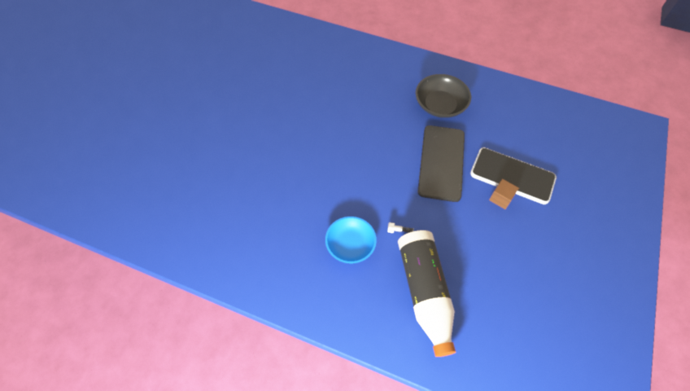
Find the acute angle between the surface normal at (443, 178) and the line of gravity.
0 degrees
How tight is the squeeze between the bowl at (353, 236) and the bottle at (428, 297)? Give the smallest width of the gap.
3.5 centimeters
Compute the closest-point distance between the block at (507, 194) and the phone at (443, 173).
4.9 centimeters
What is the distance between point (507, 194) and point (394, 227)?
20.1 centimeters
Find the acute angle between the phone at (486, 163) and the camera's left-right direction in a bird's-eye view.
26 degrees
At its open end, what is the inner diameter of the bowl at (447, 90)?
10.0 centimeters
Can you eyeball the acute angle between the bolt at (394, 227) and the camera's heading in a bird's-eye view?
81 degrees
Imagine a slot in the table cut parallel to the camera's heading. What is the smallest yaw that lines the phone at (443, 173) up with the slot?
9 degrees
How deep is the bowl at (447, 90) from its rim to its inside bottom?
2.3 centimeters
